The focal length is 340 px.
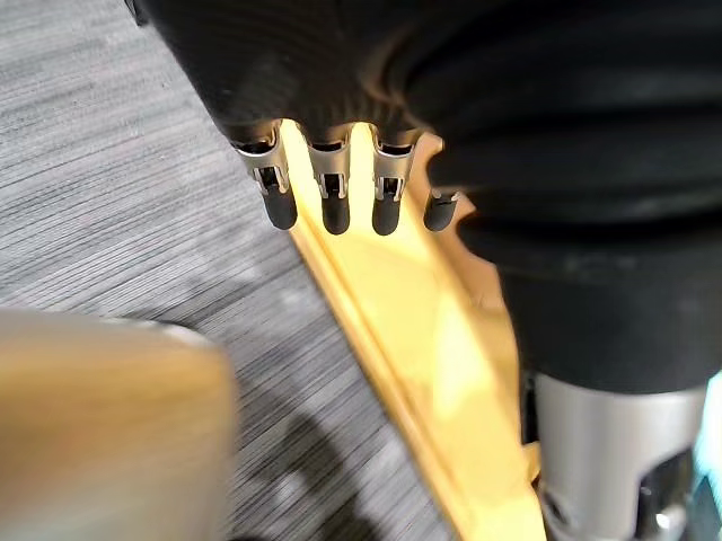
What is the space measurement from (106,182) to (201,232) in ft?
0.440

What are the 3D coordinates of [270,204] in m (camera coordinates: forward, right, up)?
(0.151, -0.045, 0.034)

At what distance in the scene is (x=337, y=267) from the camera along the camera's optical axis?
38.8 cm

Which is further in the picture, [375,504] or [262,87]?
[375,504]

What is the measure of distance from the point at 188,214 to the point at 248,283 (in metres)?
0.130

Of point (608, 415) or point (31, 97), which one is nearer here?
point (608, 415)

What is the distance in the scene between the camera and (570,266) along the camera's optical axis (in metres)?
0.044

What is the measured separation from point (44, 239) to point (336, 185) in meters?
0.491

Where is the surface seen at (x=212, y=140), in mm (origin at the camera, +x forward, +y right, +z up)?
(519, -242, 217)

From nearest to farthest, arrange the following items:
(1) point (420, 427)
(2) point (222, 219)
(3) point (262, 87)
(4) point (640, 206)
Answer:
1. (4) point (640, 206)
2. (3) point (262, 87)
3. (1) point (420, 427)
4. (2) point (222, 219)

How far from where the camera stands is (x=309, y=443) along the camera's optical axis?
535 mm

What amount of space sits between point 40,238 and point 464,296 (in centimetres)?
55.2

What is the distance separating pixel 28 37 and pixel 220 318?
0.462m

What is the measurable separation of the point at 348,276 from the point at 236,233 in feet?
0.757

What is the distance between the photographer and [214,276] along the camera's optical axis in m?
0.501

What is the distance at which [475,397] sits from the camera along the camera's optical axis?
0.436 meters

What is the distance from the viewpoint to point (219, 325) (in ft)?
1.633

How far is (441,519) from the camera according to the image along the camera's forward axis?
2.029ft

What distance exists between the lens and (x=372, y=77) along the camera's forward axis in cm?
6.3

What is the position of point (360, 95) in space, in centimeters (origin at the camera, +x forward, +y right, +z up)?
(7.1, -0.2, 3.9)

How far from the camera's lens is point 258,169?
12.9cm

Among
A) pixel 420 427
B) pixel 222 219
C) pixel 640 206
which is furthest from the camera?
pixel 222 219

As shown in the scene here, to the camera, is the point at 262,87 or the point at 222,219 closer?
the point at 262,87
